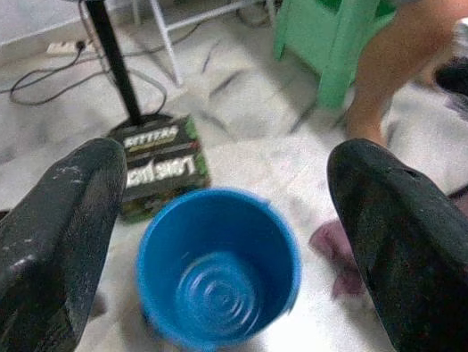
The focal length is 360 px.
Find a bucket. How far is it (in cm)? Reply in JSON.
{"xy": [220, 262], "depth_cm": 81.4}
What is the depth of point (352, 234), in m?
0.09
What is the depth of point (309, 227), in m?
0.86
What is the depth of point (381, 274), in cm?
7.4
